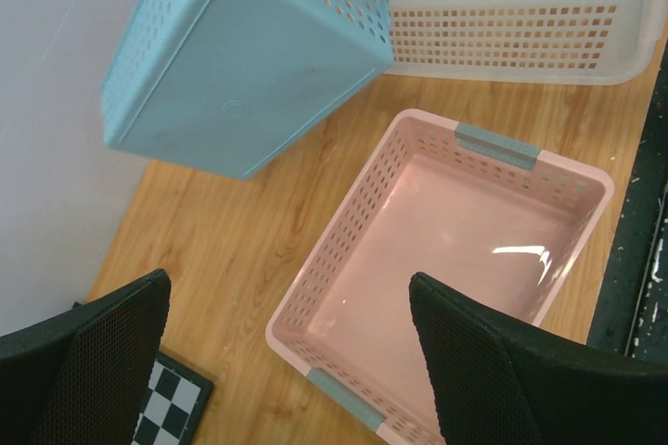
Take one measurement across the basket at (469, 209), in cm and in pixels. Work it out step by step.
Actual size ≈ 29.5 cm
Edge pixels: (350, 410), (516, 141)
Size in pixels = √((516 − 350)² + (410 − 141)²) = 316 px
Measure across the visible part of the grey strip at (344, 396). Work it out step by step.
Actual size ≈ 7.7 cm
Edge pixels: (312, 370), (380, 424)
Size in pixels = √((380 − 312)² + (424 − 370)²) = 87 px
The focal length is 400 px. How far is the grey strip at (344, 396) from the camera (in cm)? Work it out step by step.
Distance from the camera = focal length × actual size / size in pixels = 400 × 7.7 / 87 = 35.4 cm
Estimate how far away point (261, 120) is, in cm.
45.1
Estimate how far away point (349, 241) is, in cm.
47.1
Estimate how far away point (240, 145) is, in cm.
49.3
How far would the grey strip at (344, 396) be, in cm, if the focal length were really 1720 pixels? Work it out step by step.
Distance from the camera = focal length × actual size / size in pixels = 1720 × 7.7 / 87 = 152.2 cm
